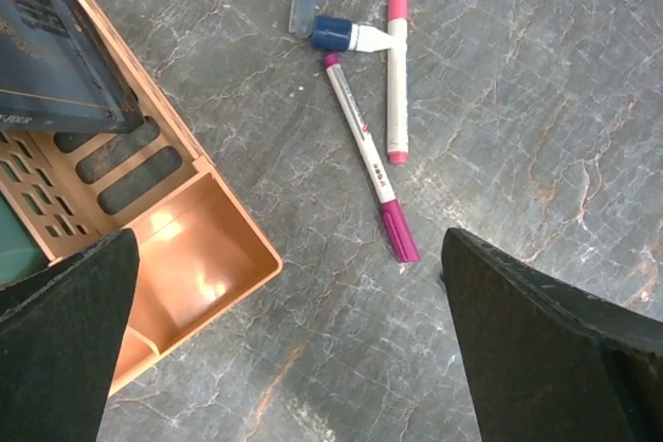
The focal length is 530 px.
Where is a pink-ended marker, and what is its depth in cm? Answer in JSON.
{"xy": [404, 246], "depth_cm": 32.6}
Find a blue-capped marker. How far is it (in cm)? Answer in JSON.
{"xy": [339, 35], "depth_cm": 32.8}
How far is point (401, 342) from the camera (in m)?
0.332
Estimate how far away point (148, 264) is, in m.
0.326
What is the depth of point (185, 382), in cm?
32.3
